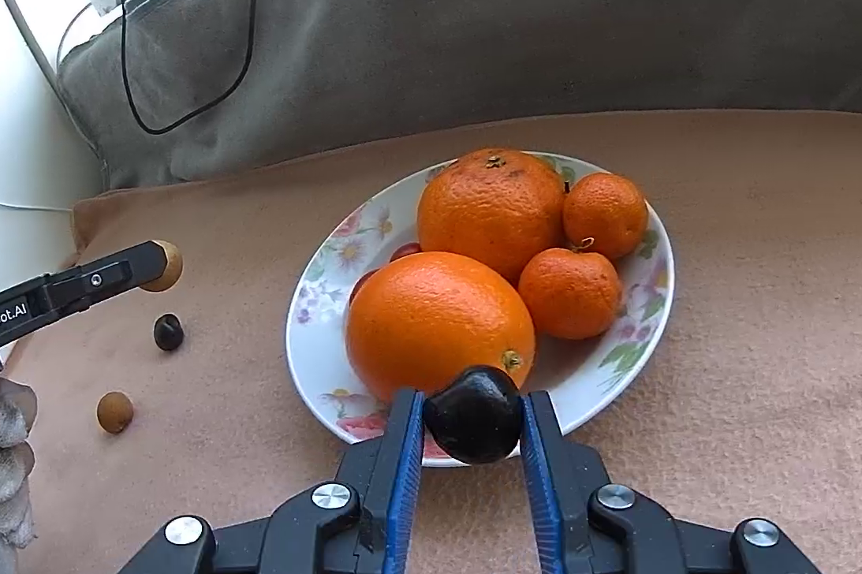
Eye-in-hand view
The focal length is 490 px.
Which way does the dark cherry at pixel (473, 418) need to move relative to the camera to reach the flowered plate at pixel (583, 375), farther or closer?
farther

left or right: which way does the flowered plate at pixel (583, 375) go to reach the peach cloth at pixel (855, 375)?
right

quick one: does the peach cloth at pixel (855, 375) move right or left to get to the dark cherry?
left

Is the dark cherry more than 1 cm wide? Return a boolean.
true

